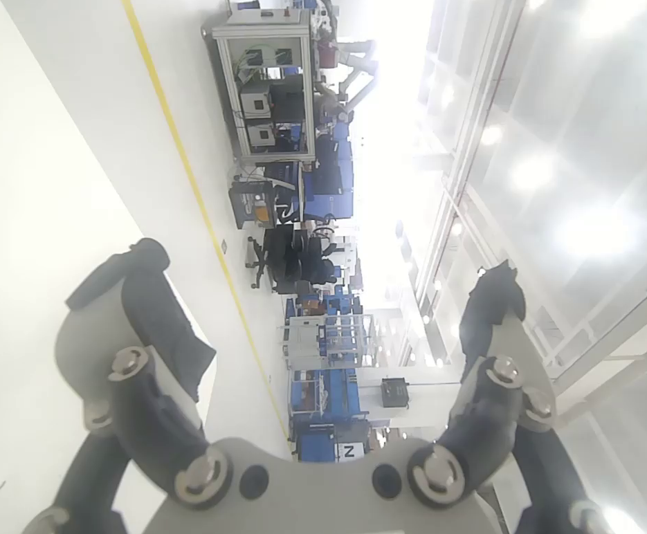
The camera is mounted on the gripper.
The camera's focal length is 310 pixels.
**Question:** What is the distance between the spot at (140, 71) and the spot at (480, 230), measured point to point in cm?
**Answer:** The distance of the spot at (140, 71) from the spot at (480, 230) is about 579 centimetres.

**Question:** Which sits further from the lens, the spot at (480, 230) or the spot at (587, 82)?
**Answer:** Between the spot at (587, 82) and the spot at (480, 230), the more distant from the lens is the spot at (480, 230).

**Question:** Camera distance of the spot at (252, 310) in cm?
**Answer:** By my estimate, the spot at (252, 310) is 385 centimetres from the camera.

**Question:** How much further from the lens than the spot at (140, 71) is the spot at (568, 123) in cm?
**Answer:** The additional distance from the camera to the spot at (568, 123), beyond the spot at (140, 71), is 218 centimetres.

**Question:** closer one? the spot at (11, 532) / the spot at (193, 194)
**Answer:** Between the spot at (193, 194) and the spot at (11, 532), the nearer to the camera turns out to be the spot at (11, 532).

